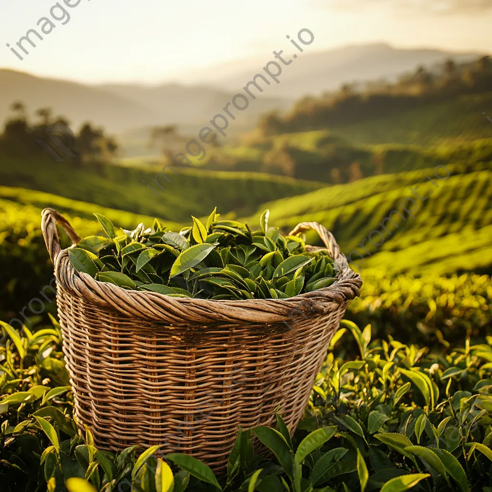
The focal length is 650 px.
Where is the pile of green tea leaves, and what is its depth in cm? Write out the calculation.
Position in the image: (206, 261)
Edge pixels: (68, 251), (336, 268)
Span in pixels = sqrt((336 - 68)^2 + (268 - 251)^2) = 269 px
Real span ≈ 38.7 cm
Depth = focal length * real span / span in pixels = 650 * 38.7 / 269 = 93.5 cm
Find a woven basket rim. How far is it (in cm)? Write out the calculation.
Position in the image: (196, 304)
Edge pixels: (56, 277), (353, 297)
Span in pixels = sqrt((353 - 56)^2 + (297 - 277)^2) = 298 px
Real span ≈ 37.0 cm
Depth = focal length * real span / span in pixels = 650 * 37.0 / 298 = 80.7 cm
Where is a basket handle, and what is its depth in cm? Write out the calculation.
Position in the image: (53, 232)
Edge pixels: (50, 208), (54, 264)
Span in pixels = sqrt((54 - 50)^2 + (264 - 208)^2) = 56 px
Real span ≈ 8.1 cm
Depth = focal length * real span / span in pixels = 650 * 8.1 / 56 = 94.0 cm
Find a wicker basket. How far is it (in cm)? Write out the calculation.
Position in the image: (189, 356)
Edge pixels: (66, 359), (324, 353)
Span in pixels = sqrt((324 - 66)^2 + (359 - 353)^2) = 258 px
Real span ≈ 34.1 cm
Depth = focal length * real span / span in pixels = 650 * 34.1 / 258 = 85.9 cm
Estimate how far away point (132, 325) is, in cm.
82.7
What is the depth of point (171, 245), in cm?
95.2
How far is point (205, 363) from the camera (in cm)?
84.2
